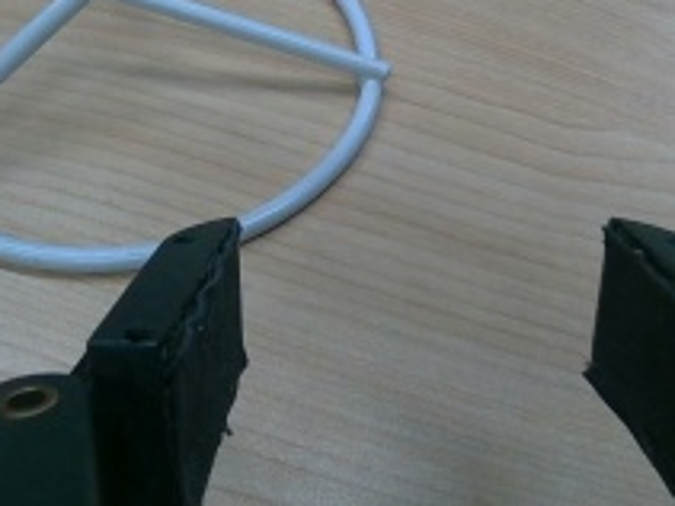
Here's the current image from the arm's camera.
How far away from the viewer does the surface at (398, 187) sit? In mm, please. About 171 millimeters from the camera.
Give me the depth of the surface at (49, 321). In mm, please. Close to 147 millimeters.
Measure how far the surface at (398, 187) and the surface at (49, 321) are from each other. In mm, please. Looks like 84 millimeters.
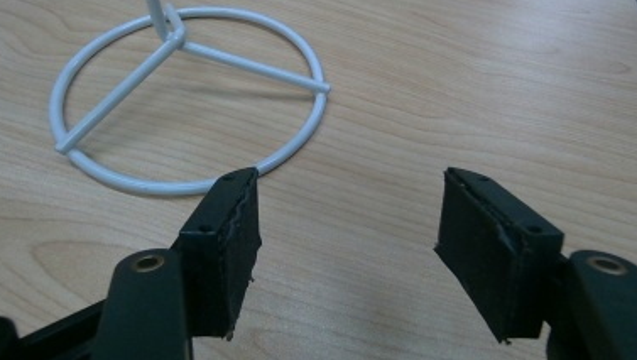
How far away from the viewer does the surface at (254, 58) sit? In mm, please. About 207 millimeters from the camera.
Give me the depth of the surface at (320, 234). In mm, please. Close to 148 millimeters.
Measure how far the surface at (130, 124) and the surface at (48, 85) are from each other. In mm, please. Looks like 55 millimeters.
